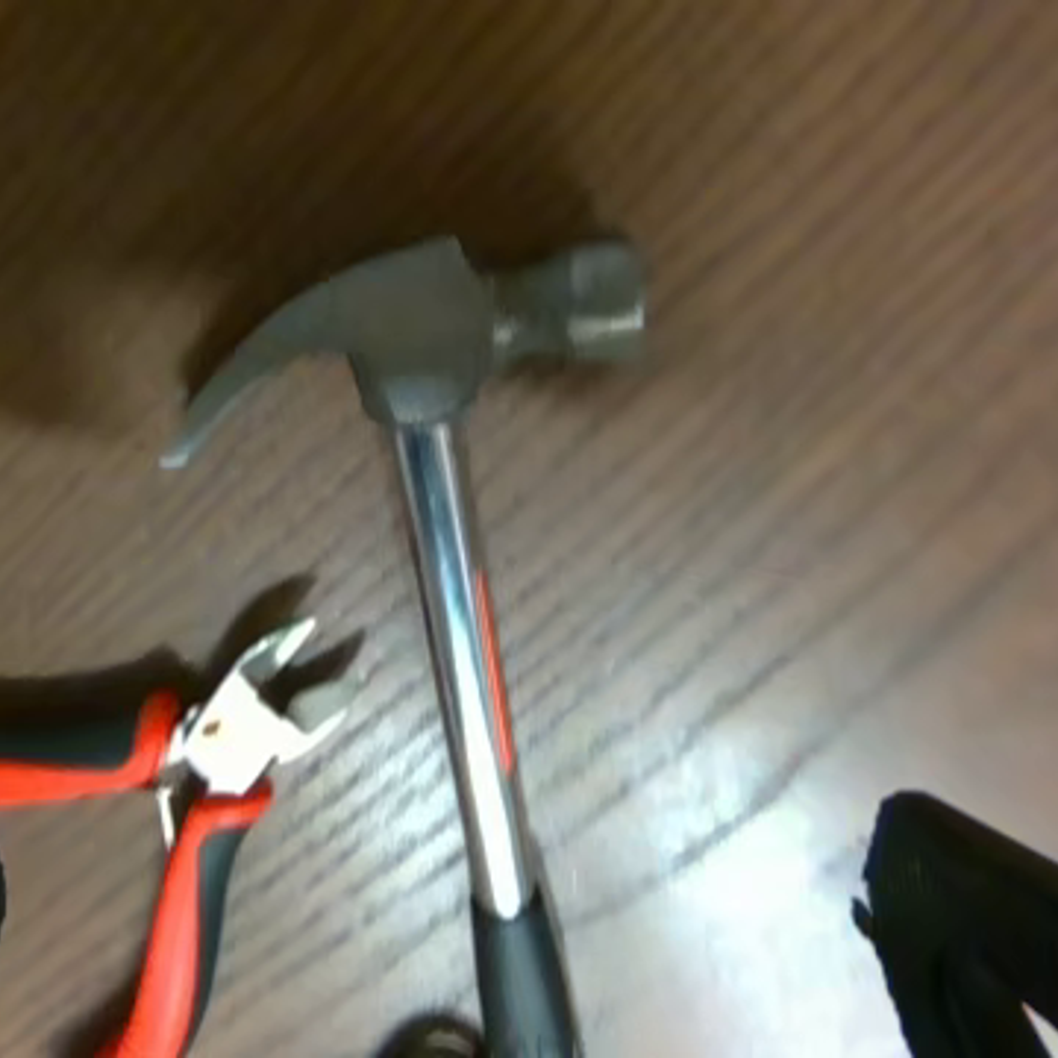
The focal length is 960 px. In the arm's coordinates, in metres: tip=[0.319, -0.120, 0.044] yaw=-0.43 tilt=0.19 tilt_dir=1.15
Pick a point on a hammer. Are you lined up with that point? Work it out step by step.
Hammer: pixel (427, 321)
Where the gripper would land: (415, 658)
Gap right in the image ≈ 0.001 m
Gap up in the image ≈ 0.052 m
Image right, in the arm's axes = (cos(yaw), sin(yaw)) = (cos(-0.43), sin(-0.43)) = (0.909, -0.417)
Image up, in the arm's axes = (-sin(yaw), cos(yaw)) = (0.417, 0.909)
Move = gap right × image right + gap up × image up = 0.001 × (0.909, -0.417) + 0.052 × (0.417, 0.909) = (0.023, 0.047) m
New position = tip + move = (0.319, -0.120) + (0.023, 0.047) = (0.342, -0.073) m
Distance to move = √(0.023² + 0.047²) = 0.052 m
Lined up (within 0.02 m)? 0.052 ≥ 0.02, so no
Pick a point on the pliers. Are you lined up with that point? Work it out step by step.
Pliers: pixel (198, 750)
Where the gripper would land: (415, 658)
Gap right in the image ≈ -0.033 m
Gap up in the image ≈ -0.012 m
Image right, in the arm's axes = (cos(yaw), sin(yaw)) = (cos(-0.43), sin(-0.43)) = (0.909, -0.417)
Image up, in the arm's axes = (-sin(yaw), cos(yaw)) = (0.417, 0.909)
Move = gap right × image right + gap up × image up = -0.033 × (0.909, -0.417) + (-0.012) × (0.417, 0.909) = (-0.035, 0.003) m
New position = tip + move = (0.319, -0.120) + (-0.035, 0.003) = (0.284, -0.117) m
Distance to move = √((-0.035)² + 0.003²) = 0.035 m
Lined up (within 0.02 m)? 0.035 ≥ 0.02, so no
